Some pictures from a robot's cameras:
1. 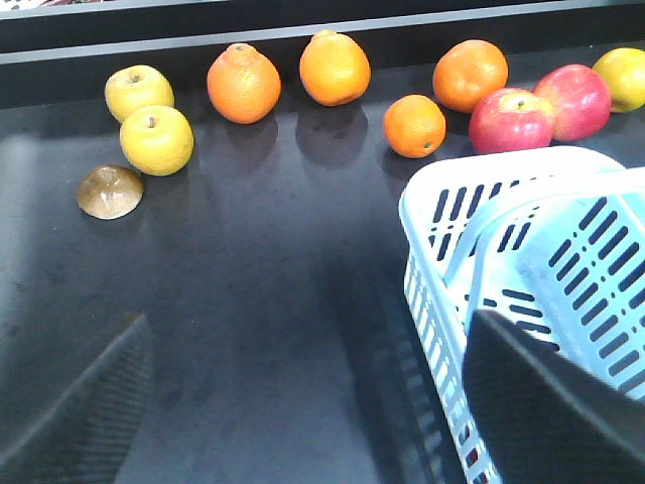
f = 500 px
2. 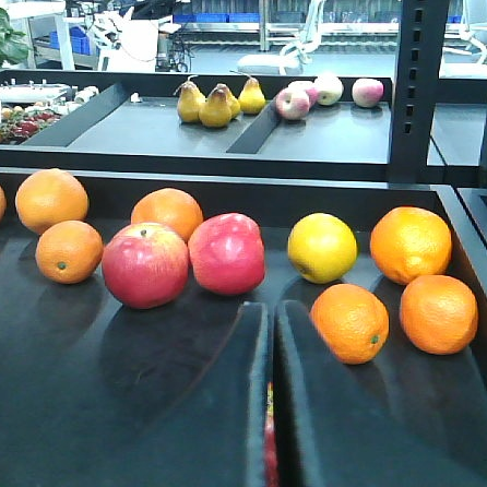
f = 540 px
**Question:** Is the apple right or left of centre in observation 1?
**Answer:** right

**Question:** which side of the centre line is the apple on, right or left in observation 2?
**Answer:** left

